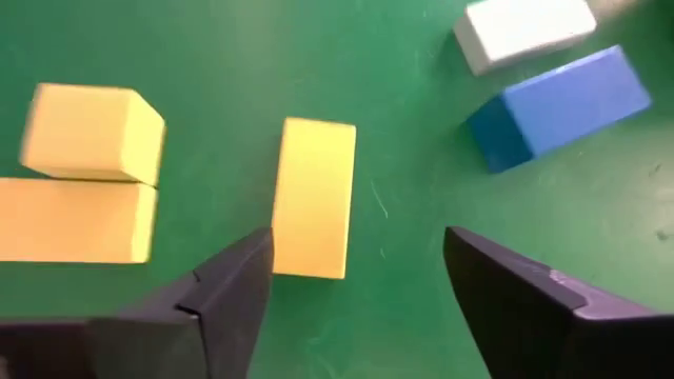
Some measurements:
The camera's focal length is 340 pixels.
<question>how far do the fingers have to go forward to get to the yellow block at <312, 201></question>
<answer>1.6 centimeters</answer>
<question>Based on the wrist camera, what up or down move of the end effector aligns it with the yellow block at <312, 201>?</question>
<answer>0.8 centimeters up</answer>
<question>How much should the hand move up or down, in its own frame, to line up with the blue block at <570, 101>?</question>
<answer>4.1 centimeters up</answer>
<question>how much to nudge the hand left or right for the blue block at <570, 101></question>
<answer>8.0 centimeters to the right</answer>
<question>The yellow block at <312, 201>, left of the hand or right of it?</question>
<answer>Left</answer>
